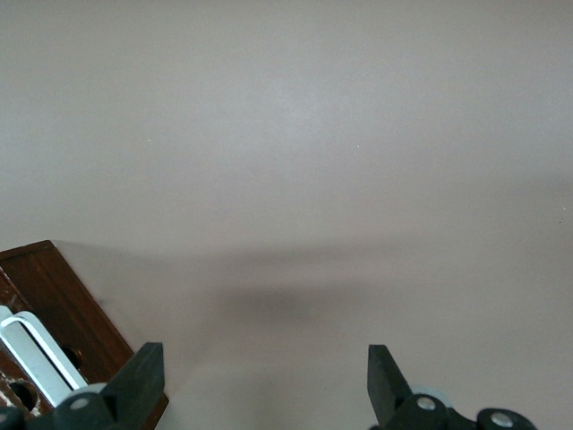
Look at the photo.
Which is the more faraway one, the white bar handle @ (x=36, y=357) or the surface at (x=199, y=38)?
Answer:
The surface at (x=199, y=38).
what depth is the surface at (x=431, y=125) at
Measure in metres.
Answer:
0.555 metres.
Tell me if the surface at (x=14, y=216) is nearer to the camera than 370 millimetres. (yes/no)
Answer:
No.
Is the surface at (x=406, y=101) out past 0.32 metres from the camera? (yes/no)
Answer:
Yes.
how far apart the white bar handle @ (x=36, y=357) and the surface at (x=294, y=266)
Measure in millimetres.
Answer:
377 millimetres.
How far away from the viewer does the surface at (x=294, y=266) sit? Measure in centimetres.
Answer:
59.9 centimetres.
